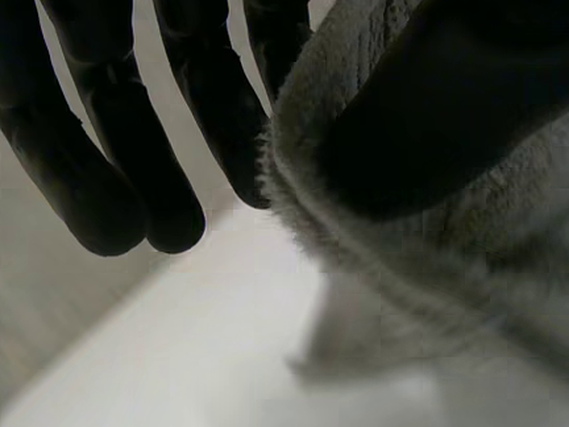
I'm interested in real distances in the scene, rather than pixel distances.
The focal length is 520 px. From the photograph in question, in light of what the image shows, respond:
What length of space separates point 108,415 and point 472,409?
0.324 metres

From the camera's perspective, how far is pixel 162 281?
0.611 metres

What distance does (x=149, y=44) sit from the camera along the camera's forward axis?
1.977 ft

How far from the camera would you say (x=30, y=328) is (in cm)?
60.0

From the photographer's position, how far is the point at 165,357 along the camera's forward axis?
45.8 centimetres

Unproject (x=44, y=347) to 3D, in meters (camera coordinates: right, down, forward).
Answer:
(-0.297, 0.165, 0.609)

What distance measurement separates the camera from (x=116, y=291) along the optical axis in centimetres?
63.3

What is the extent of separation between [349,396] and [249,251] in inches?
10.31

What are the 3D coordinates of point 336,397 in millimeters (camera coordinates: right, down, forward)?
(30, 107, 296)

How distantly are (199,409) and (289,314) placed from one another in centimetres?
9.7

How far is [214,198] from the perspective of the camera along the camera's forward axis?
665mm

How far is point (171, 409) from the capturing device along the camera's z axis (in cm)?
38.5

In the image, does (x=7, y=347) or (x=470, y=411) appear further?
(x=7, y=347)

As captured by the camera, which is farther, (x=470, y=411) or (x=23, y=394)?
(x=23, y=394)

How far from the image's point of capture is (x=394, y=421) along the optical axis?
0.844 ft

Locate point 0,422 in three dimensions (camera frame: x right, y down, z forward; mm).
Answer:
(-336, 246, 572)

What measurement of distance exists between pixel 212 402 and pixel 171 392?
0.058m

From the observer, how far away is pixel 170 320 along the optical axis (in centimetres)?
51.2

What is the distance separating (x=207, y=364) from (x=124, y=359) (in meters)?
0.144

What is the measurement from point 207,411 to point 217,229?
1.008ft
